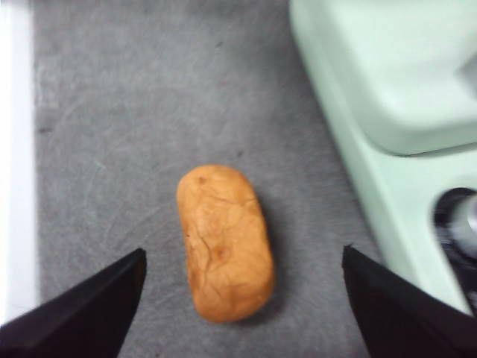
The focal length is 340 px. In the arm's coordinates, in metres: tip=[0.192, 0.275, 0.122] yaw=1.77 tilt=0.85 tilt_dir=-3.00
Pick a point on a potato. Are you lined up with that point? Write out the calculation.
Potato: at (225, 242)
Going straight down, the gripper lands at: (237, 285)
Offset right in the image ≈ -0.007 m
Offset up in the image ≈ 0.023 m
Image right, in the arm's axes = (cos(yaw), sin(yaw)) = (cos(1.77), sin(1.77)) = (-0.198, 0.980)
Image up, in the arm's axes = (-sin(yaw), cos(yaw)) = (-0.980, -0.198)
Move = offset right * image right + offset up * image up = -0.007 * (-0.198, 0.980) + 0.023 * (-0.980, -0.198) = (-0.021, -0.011) m
Goal = tip + move = (0.192, 0.275) + (-0.021, -0.011) = (0.171, 0.264) m
Length of the move = sqrt((-0.021)^2 + (-0.011)^2) = 0.024 m
Lined up (within 0.02 m)? 0.024 >= 0.02, so no
